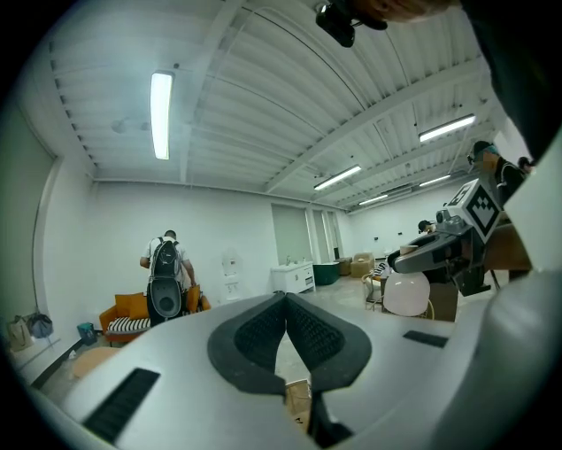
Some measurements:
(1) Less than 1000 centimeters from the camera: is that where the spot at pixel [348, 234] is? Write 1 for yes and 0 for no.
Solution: 1
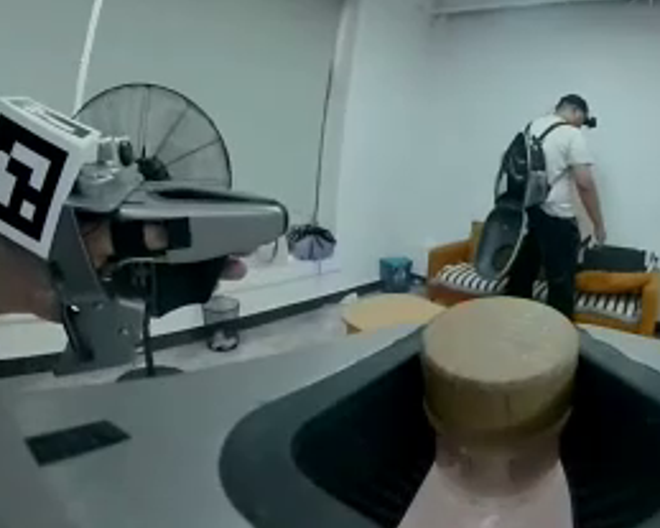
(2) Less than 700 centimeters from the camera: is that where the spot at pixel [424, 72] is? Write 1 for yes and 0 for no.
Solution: 1
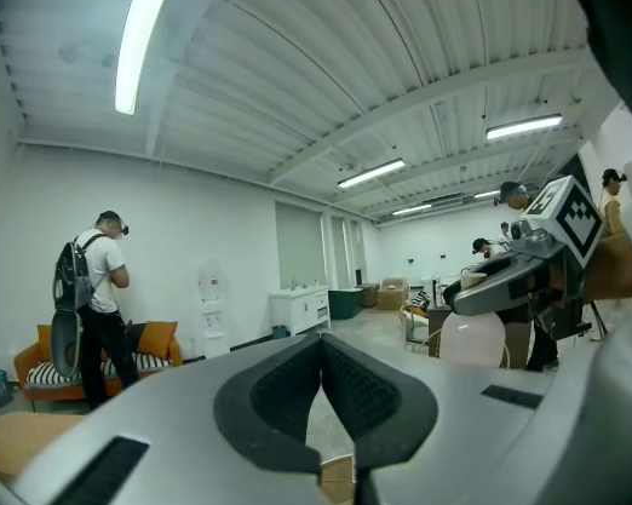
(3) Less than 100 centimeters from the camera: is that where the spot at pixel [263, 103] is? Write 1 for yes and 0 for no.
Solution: 0
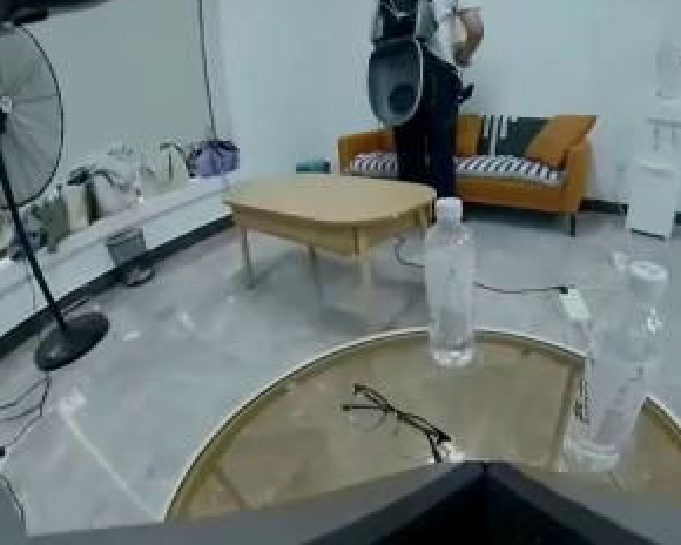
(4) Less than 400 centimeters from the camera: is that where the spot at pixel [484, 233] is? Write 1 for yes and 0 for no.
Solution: 1
